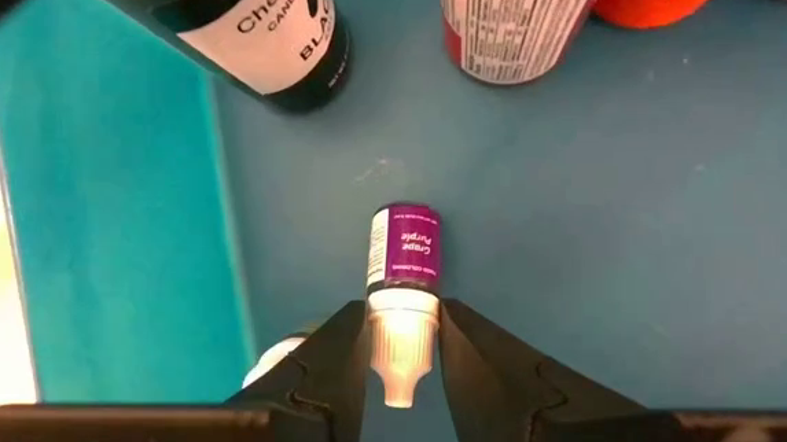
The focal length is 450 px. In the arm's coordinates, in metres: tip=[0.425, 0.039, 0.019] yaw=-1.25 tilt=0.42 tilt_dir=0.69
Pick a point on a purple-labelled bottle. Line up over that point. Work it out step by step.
Purple-labelled bottle: pixel (403, 268)
Where the gripper would land: (407, 322)
Error right in the image ~ 0.000 m
Error up in the image ~ 0.014 m
Image right, in the arm's axes = (cos(yaw), sin(yaw)) = (cos(-1.25), sin(-1.25)) = (0.315, -0.949)
Image up, in the arm's axes = (-sin(yaw), cos(yaw)) = (0.949, 0.315)
Move = error right * image right + error up * image up = 0.000 * (0.315, -0.949) + 0.014 * (0.949, 0.315) = (0.013, 0.004) m
New position = tip + move = (0.425, 0.039) + (0.013, 0.004) = (0.438, 0.043) m
Distance to move = sqrt(0.013**2 + 0.004**2) = 0.014 m
Lined up to begin with (within 0.02 m)? 0.014 < 0.02, so yes
